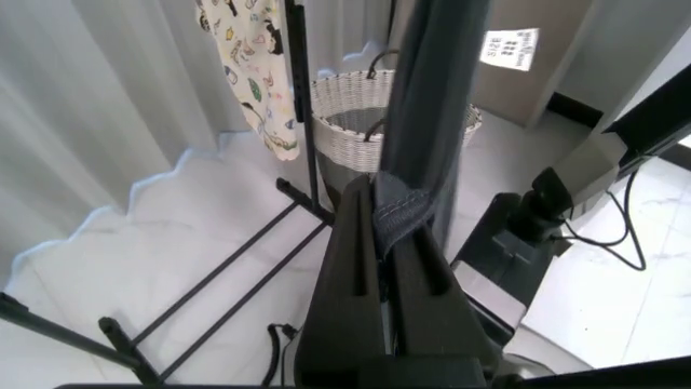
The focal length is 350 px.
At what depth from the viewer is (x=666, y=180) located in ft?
4.472

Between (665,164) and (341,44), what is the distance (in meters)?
1.524

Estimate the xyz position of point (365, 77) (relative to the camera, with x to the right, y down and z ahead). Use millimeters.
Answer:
(80, -373, 1090)

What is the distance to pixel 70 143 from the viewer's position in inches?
41.74

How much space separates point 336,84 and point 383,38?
1.061 metres

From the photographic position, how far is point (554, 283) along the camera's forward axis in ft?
3.581

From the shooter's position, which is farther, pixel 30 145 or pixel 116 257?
pixel 116 257

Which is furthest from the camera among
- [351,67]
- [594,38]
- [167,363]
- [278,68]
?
[351,67]

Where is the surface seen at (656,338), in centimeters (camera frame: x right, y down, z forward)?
(92.1, 40.9, 100.5)

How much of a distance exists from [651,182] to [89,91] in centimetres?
201.0

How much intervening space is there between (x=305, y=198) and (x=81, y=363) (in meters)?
0.818

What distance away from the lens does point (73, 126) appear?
105.6 centimetres

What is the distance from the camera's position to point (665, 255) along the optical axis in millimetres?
1166

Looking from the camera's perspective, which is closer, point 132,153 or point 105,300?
point 105,300

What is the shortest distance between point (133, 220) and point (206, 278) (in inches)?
15.20

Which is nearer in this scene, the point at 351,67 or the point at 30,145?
the point at 30,145

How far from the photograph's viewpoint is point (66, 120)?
1.029m

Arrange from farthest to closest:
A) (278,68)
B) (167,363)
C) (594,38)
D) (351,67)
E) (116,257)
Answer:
(351,67) > (594,38) > (116,257) > (167,363) > (278,68)

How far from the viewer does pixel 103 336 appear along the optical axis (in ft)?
3.381

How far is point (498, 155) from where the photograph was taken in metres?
1.481

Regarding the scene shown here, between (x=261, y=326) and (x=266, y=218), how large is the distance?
1.267 feet

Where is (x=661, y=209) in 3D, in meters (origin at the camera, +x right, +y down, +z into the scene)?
(1.192, 0.043, 1.280)

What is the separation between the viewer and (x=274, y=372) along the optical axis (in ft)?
3.192
